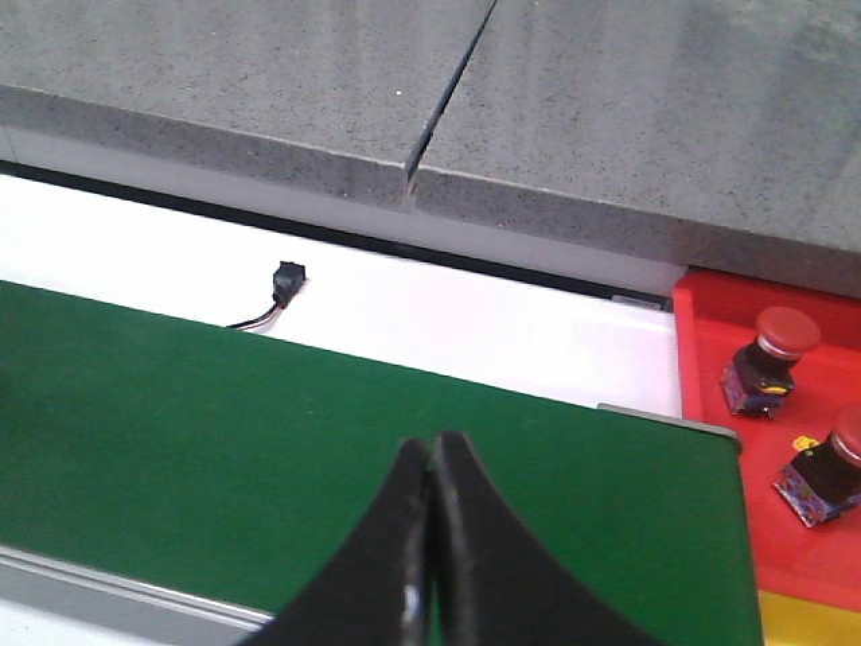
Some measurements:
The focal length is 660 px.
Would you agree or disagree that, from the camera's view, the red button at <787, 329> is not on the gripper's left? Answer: Agree
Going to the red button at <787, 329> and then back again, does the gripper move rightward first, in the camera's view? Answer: Yes
